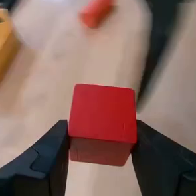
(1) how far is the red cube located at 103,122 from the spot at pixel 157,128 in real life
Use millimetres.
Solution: 132 mm.
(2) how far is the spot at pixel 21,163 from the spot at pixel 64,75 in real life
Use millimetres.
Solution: 248 mm.
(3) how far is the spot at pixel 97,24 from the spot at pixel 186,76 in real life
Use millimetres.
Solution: 170 mm.
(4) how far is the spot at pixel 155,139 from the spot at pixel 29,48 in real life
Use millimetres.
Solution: 344 mm.
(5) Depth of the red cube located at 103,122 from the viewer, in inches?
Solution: 3.8 in.
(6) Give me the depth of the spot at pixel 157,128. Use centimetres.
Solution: 21.4 cm.
